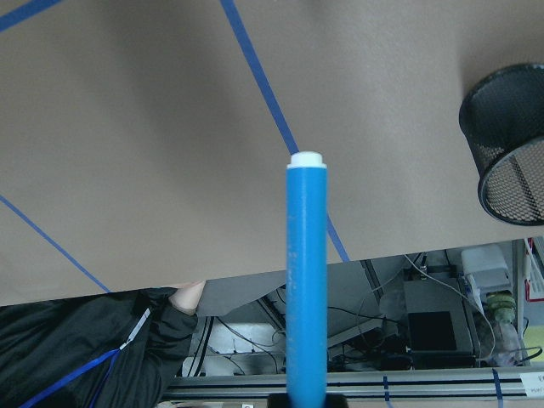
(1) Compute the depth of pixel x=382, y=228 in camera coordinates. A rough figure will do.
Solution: ~19 inches
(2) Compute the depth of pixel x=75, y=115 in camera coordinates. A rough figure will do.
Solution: ~16 inches
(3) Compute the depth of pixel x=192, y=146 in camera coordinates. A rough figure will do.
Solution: ~17 inches
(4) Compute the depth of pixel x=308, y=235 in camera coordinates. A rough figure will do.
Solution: ~5 inches
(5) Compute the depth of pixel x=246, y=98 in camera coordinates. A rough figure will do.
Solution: ~14 inches
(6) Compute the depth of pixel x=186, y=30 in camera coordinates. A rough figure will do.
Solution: ~13 inches
